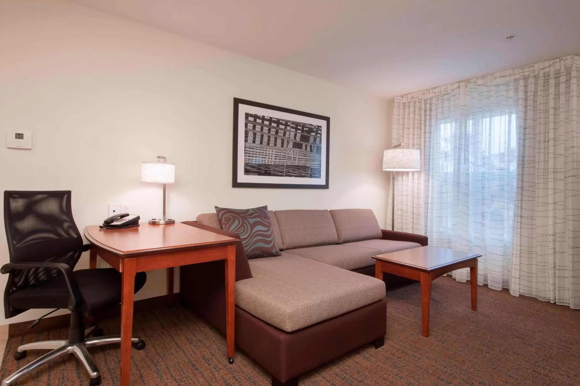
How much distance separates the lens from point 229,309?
1.82m

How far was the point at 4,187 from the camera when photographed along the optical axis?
80.8 inches

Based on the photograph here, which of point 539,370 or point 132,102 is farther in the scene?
point 132,102

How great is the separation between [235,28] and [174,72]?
2.19ft

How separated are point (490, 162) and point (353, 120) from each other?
1704mm

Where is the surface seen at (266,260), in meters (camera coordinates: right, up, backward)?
(-0.20, -0.56, -2.54)

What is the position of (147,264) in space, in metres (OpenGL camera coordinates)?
(-0.71, -0.35, -1.52)

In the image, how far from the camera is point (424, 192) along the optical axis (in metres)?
4.10

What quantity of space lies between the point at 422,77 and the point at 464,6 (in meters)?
1.46

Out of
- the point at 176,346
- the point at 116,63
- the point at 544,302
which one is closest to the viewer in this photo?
the point at 176,346

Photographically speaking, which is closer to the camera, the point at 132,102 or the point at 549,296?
the point at 132,102

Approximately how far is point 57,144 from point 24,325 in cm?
129

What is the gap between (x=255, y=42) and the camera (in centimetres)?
282

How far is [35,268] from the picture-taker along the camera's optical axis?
5.67 feet

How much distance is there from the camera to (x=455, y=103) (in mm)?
3811

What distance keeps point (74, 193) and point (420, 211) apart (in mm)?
3846

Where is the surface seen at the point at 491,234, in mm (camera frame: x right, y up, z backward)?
(2292, -478, -3477)

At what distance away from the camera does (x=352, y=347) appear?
184 centimetres

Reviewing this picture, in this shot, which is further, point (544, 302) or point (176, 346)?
point (544, 302)

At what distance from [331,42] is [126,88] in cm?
182

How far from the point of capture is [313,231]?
3.30 meters

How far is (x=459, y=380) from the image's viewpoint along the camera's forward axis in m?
1.70

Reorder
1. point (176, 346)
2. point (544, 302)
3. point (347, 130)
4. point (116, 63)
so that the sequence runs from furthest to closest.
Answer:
point (347, 130), point (544, 302), point (116, 63), point (176, 346)
